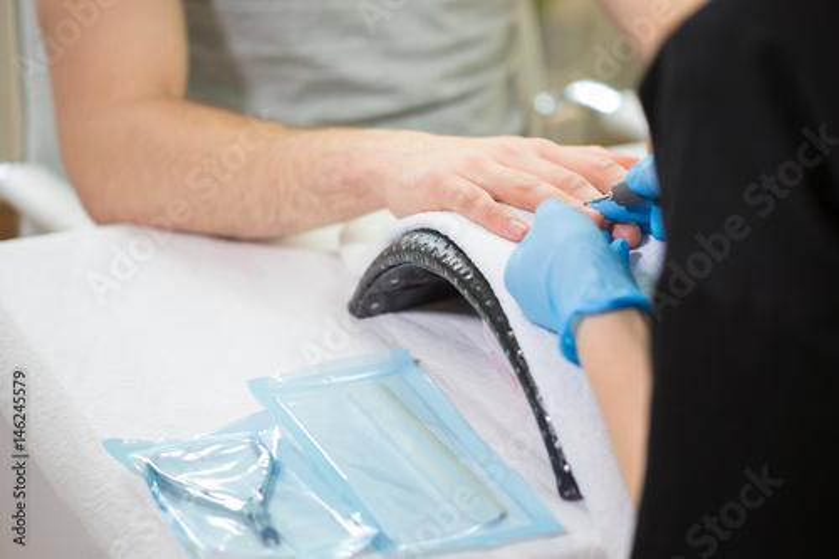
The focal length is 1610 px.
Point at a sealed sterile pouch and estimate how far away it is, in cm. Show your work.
Position in the image: (401, 454)
Edges: (254, 380), (556, 531)
Span in pixels = √((556 − 254)² + (531 − 380)²) = 338 px
True span ≈ 21.9 cm
Depth = focal length × true span / span in pixels = 1610 × 21.9 / 338 = 104.3 cm
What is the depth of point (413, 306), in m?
1.254
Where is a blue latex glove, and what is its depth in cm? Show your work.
Position in the image: (569, 272)
Edges: (536, 212), (596, 311)
Span in pixels = √((596 − 536)² + (311 − 212)²) = 116 px
True span ≈ 7.4 cm
Depth = focal length × true span / span in pixels = 1610 × 7.4 / 116 = 102.7 cm
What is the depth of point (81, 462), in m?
1.053
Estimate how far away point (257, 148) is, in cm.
140.3
